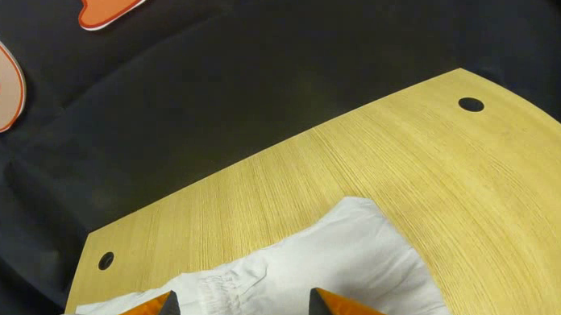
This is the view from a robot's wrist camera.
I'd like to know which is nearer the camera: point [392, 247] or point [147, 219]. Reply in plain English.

point [392, 247]

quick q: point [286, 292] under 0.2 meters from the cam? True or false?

false

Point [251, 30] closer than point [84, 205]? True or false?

true

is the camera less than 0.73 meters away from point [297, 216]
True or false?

true

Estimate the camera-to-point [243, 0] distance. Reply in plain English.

Point [243, 0] sits about 0.299 meters away.

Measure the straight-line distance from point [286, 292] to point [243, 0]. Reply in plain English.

It's about 0.441 meters.

